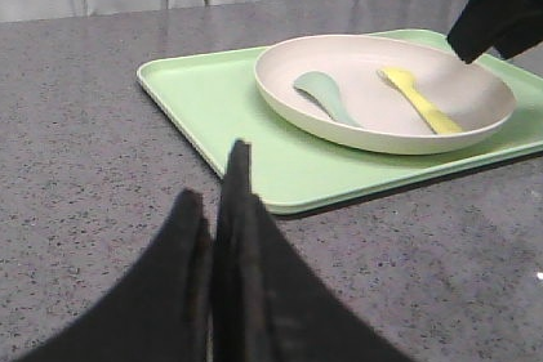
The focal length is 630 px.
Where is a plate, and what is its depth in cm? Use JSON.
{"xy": [466, 90], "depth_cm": 58.9}
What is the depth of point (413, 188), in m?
0.458
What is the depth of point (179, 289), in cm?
8.2
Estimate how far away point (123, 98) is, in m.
0.572
